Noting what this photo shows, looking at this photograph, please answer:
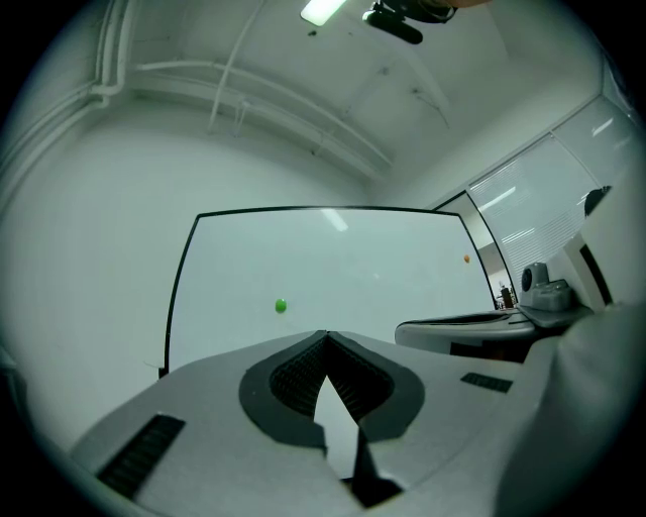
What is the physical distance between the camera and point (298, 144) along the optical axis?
201.1cm

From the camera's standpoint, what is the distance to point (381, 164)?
2293mm

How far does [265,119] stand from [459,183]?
2621 mm

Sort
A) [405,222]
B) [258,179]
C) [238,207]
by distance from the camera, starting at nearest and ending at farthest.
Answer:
[405,222], [238,207], [258,179]

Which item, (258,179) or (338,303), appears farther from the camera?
(258,179)

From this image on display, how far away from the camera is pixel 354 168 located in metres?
2.406

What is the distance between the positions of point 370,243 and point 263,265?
0.354 meters

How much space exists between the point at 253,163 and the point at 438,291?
1797 millimetres

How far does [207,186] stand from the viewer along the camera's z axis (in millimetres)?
968

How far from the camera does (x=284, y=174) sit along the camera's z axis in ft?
5.052

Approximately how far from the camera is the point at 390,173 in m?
2.218

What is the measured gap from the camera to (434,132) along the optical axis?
1519 mm

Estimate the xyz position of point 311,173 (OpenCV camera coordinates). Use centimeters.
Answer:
(-17.4, -111.2, 186.4)

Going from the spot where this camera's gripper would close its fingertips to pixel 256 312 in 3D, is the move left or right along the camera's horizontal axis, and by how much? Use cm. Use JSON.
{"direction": "left", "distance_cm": 19.2}

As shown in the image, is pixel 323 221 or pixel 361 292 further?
pixel 323 221

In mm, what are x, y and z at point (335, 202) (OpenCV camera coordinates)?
(141, -696, 1872)

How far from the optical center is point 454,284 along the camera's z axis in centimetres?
44.8

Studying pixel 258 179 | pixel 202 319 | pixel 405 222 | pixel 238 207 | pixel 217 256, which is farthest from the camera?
pixel 258 179

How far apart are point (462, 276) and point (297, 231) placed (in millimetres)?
645

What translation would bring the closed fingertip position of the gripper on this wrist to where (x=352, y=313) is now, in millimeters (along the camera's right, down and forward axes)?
(68, 100, 284)

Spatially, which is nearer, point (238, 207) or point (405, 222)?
point (405, 222)

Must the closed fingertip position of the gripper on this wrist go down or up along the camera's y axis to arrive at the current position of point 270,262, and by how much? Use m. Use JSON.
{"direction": "up", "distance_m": 0.038}

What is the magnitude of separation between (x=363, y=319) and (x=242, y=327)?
327mm

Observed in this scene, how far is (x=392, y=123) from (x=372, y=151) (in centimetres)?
53.9

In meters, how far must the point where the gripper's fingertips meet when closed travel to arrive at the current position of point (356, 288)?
0.332

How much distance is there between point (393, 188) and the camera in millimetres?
2144

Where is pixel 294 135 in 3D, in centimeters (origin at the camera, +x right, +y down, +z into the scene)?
(-45.3, -181.7, 190.6)
